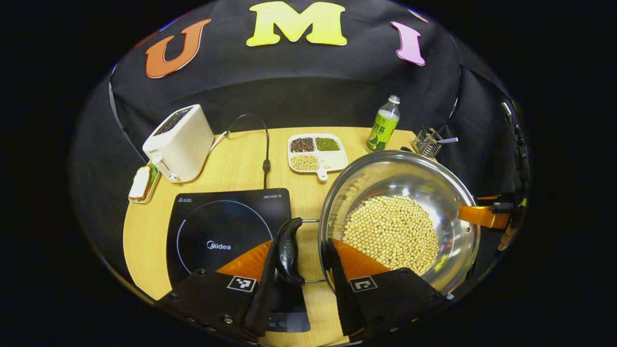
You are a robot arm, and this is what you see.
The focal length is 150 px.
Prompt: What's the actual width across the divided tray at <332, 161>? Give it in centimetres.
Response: 14.8cm

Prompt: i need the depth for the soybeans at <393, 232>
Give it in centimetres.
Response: 19.4cm

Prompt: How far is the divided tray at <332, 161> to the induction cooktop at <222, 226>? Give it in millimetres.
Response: 290mm

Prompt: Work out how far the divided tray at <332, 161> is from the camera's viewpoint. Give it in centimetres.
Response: 37.1cm

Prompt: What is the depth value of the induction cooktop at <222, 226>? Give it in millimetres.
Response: 217mm

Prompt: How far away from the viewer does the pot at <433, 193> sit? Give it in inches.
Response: 8.2in

